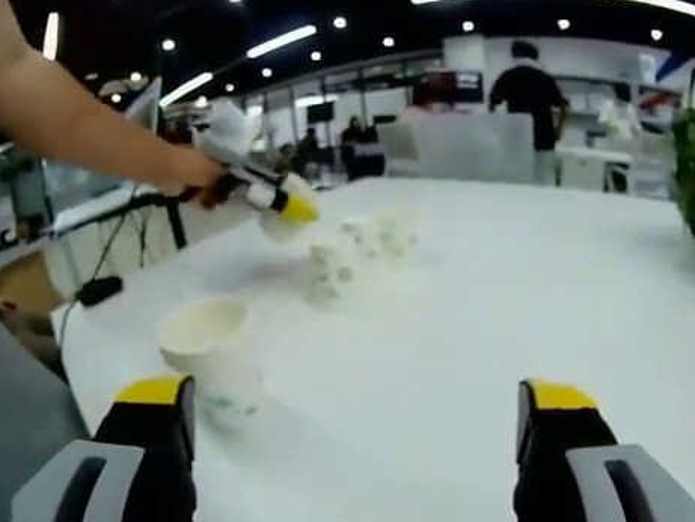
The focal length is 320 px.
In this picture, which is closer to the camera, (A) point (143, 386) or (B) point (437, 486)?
(A) point (143, 386)

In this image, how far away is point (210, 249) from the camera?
2.121 ft

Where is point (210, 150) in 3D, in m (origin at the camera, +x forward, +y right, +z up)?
(0.355, -0.171, 0.136)

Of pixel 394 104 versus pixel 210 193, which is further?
pixel 394 104

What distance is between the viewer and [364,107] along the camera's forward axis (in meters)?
5.153

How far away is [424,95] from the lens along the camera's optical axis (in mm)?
2351

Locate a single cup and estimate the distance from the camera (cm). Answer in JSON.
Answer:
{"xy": [213, 355], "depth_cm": 18.2}

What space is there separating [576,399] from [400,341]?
0.776ft

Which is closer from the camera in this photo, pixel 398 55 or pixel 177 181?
pixel 177 181

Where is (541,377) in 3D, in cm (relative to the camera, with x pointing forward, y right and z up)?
(22.9, 16.9, -10.5)

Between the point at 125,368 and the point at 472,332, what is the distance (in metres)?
0.384

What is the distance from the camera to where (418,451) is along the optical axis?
7.52 inches

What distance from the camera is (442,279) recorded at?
424 mm

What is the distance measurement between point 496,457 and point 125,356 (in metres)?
0.389

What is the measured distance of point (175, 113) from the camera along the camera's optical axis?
4.778 meters

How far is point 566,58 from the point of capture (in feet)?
10.517

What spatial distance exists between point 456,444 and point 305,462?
10.6 centimetres

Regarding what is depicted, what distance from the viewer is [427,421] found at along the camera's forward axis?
8.49 inches
